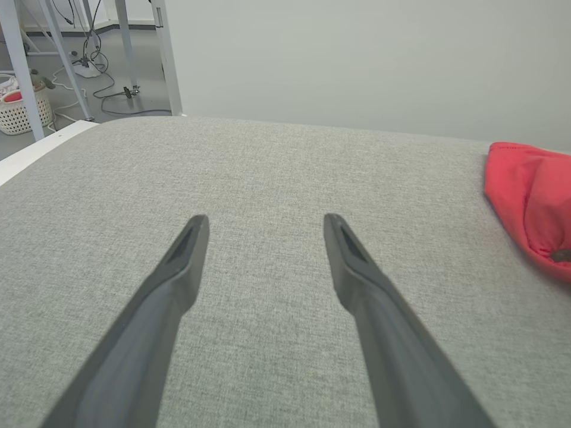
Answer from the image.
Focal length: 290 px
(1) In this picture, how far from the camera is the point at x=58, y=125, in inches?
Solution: 42.7 in
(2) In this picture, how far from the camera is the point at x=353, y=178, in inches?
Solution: 10.6 in
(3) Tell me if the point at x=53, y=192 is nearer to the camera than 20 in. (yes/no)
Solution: yes
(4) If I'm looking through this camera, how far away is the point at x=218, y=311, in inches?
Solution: 6.6 in
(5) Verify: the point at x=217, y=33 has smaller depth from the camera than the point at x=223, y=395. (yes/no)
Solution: no
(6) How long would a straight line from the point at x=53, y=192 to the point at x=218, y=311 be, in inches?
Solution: 8.1 in
